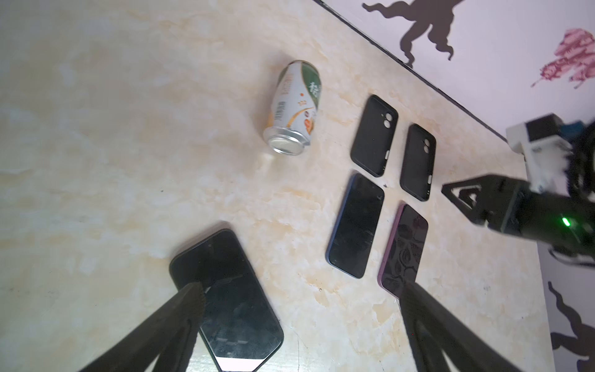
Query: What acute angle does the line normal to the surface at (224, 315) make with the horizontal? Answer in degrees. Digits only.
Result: 89
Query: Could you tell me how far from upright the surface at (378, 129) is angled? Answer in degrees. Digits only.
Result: 89
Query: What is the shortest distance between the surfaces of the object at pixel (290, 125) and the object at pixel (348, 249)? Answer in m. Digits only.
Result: 0.106
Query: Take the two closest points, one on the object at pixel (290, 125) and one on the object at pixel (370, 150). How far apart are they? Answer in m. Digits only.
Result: 0.111
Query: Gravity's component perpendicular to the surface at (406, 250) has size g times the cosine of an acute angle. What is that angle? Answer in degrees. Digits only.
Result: 2
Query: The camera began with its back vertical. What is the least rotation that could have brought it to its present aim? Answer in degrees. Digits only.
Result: 64
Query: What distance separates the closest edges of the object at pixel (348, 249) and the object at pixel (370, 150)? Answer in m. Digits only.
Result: 0.022
